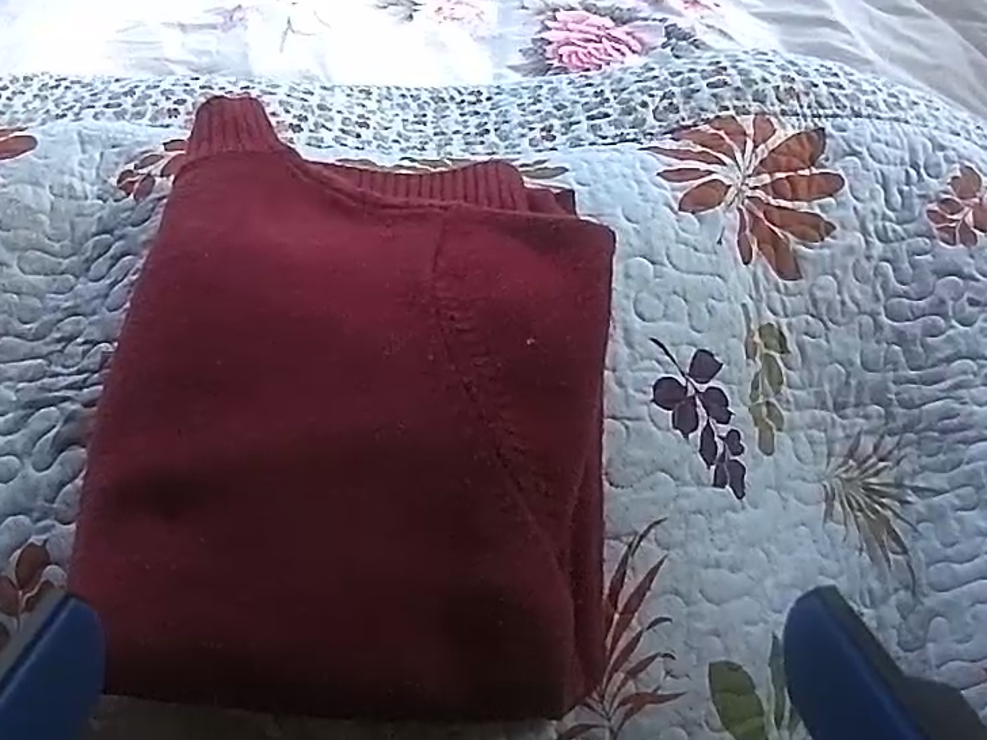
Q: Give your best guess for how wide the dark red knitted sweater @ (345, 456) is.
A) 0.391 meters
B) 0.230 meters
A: B
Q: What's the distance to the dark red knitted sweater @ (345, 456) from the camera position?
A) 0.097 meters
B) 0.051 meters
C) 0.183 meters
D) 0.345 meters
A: D
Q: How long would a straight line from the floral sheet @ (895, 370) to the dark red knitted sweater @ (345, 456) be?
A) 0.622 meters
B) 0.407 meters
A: B
